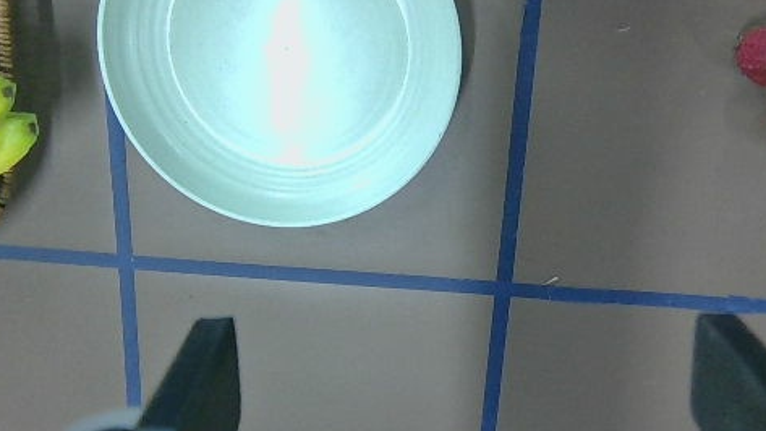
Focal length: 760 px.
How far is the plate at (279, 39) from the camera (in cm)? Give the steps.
Physical size: about 19.7 cm
Edge pixels: (97, 43), (460, 43)
Size in the image = 460 - 97 = 363 px
Distance from the camera = focal length * physical size / size in the image = 760 * 19.7 / 363 = 41.2 cm
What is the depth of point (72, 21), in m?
0.437
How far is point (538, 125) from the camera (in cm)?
43.9
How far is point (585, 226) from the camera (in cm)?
45.7
